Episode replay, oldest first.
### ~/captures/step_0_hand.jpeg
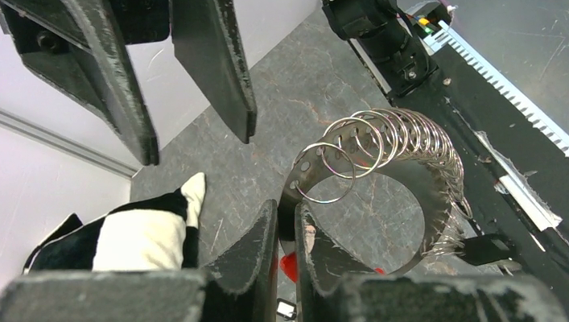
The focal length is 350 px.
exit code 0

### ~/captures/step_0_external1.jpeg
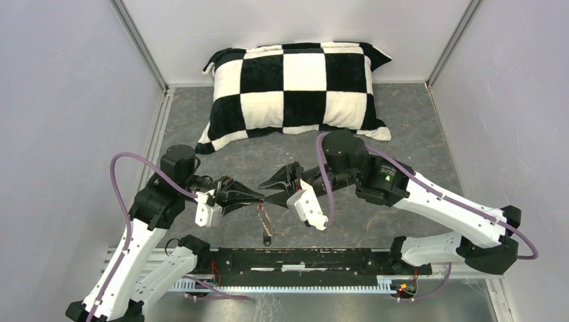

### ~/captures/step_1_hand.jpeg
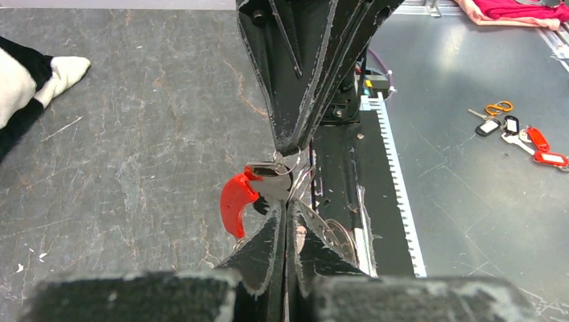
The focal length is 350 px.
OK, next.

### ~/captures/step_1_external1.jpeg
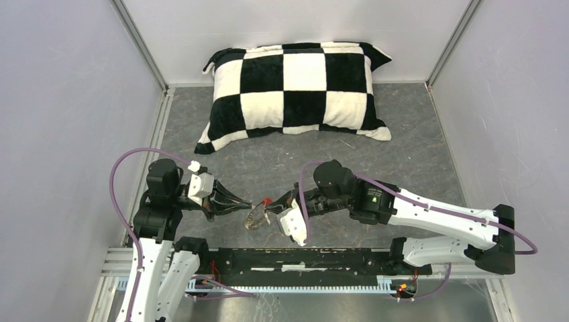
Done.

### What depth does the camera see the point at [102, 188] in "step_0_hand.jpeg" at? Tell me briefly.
About 954 mm from the camera.

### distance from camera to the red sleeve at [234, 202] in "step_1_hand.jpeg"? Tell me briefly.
187 mm from the camera.

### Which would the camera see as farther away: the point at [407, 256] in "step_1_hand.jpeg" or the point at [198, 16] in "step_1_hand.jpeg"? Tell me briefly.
Looks like the point at [198, 16] in "step_1_hand.jpeg".

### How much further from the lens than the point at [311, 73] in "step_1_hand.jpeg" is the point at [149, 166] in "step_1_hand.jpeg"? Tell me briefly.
About 345 mm.

